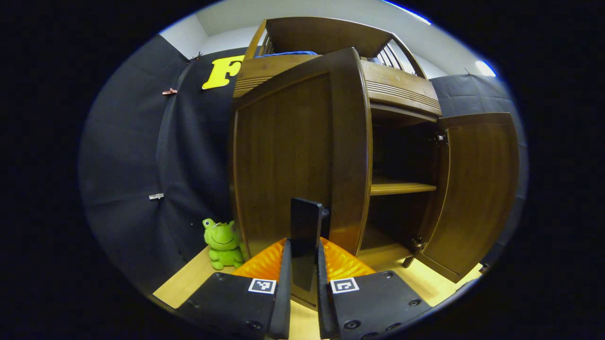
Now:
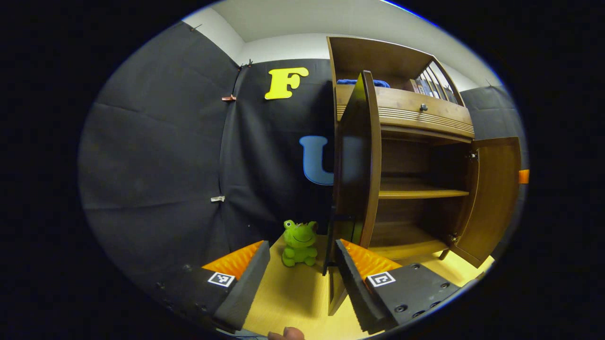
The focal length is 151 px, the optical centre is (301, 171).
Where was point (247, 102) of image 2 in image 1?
[187, 94]
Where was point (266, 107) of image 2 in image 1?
[202, 98]
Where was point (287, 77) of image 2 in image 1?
[228, 65]
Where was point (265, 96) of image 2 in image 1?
[203, 86]
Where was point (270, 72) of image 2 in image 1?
[214, 61]
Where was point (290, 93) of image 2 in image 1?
[227, 81]
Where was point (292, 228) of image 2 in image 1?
[211, 228]
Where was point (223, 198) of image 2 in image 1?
[161, 195]
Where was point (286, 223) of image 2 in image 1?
[205, 222]
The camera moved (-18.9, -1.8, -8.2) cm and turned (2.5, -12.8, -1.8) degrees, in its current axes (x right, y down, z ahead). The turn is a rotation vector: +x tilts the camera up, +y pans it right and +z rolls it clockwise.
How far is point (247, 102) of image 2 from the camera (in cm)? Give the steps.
Match in image 1: (187, 94)
Lens distortion: too large to triangulate
Estimated depth: about 87.8 cm
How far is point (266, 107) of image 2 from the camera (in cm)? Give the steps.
Match in image 1: (202, 98)
Lens distortion: too large to triangulate
Estimated depth: about 87.4 cm
